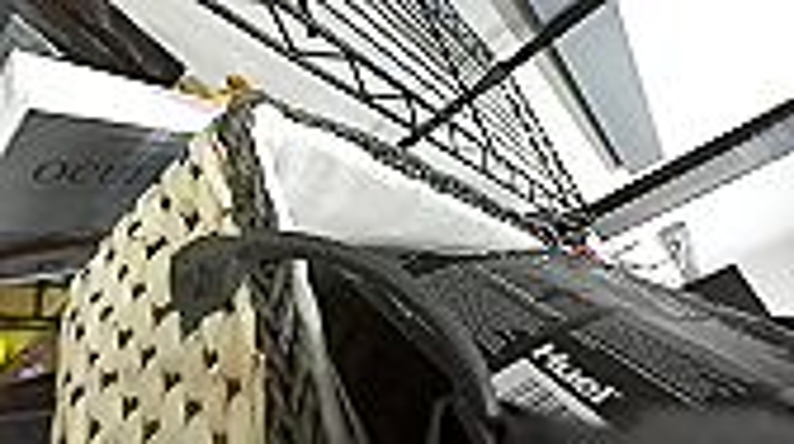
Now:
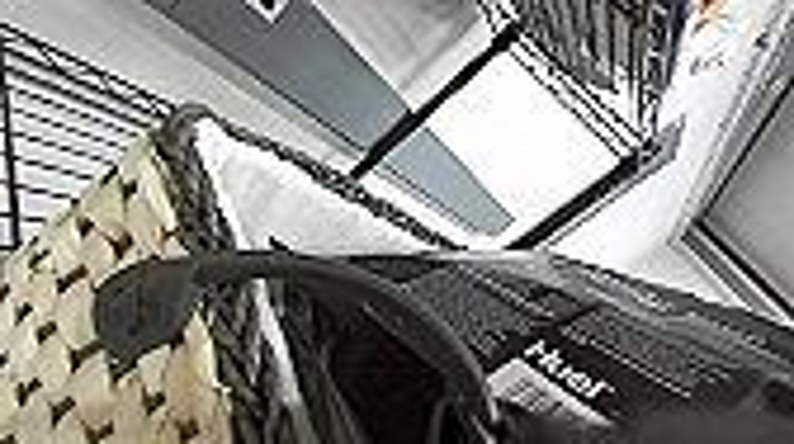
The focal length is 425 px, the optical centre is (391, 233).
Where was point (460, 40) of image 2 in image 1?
out of view
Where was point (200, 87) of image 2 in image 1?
out of view
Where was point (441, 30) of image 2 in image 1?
out of view
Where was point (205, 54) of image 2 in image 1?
out of view
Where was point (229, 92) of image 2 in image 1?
out of view
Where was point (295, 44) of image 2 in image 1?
out of view
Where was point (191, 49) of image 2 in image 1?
out of view
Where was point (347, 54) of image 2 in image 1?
out of view
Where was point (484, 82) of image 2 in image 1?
out of view
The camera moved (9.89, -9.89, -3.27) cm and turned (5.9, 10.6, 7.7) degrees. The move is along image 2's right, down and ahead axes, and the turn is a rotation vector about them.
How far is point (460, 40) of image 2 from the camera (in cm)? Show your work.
Match in image 1: out of view, so can't triangulate
Depth by eye ≈ 80.8 cm
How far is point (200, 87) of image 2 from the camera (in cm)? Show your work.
Match in image 1: out of view, so can't triangulate
Depth by eye ≈ 62.9 cm
